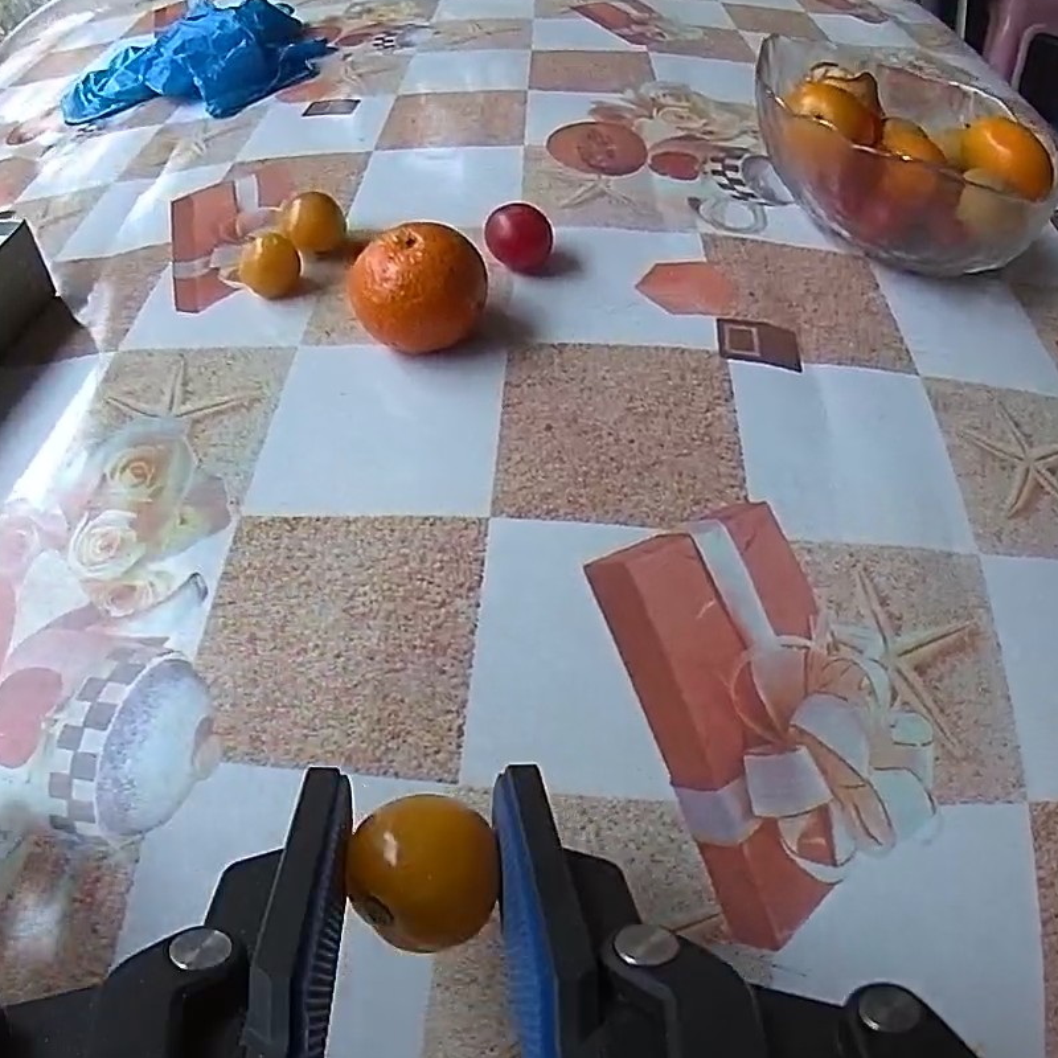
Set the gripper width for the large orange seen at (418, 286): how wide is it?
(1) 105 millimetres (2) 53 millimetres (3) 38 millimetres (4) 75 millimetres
(3)

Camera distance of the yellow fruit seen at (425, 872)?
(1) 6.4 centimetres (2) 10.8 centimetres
(2)

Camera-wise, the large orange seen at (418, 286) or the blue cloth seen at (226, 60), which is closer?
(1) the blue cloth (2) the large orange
(2)

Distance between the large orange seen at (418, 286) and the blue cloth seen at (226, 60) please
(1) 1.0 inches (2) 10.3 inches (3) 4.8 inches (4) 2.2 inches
(2)

